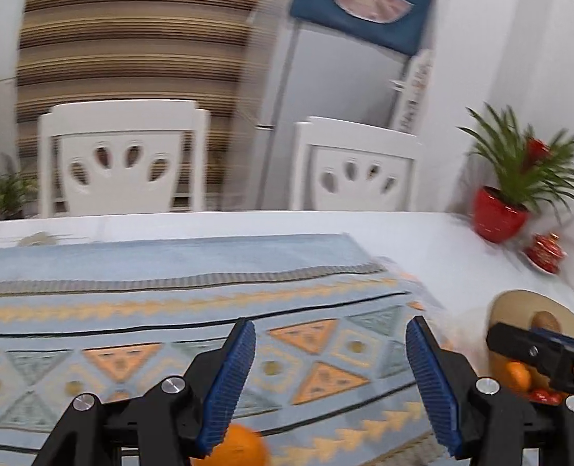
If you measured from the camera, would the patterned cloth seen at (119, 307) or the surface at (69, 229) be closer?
The patterned cloth seen at (119, 307) is closest.
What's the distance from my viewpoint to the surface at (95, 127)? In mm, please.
531 mm from the camera.
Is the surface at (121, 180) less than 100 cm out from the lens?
Yes.
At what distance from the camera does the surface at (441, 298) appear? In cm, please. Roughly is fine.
Roughly 46 cm.
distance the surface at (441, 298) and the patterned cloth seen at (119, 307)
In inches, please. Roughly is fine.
About 18 in apart.
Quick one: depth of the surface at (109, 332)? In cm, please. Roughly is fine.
I'd estimate 29 cm.
